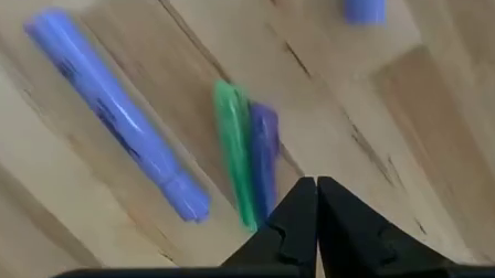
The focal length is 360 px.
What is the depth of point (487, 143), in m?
0.190
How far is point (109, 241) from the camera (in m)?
0.202
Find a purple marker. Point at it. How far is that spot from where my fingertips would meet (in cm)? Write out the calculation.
Where the fingertips would meet: pixel (320, 190), depth ≈ 10.9 cm
Purple marker: pixel (53, 31), depth ≈ 15.3 cm
Forward = object depth − fingertip depth = 15.3 − 10.9 = 4.4 cm
Right of the fingertips ≈ -11.1 cm
Down from the fingertips ≈ -6.1 cm
Total distance = √(forward² + right² + down²) = √(4.4² + (-11.1)² + (-6.1)²) = 13.4 cm
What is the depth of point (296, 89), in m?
0.178
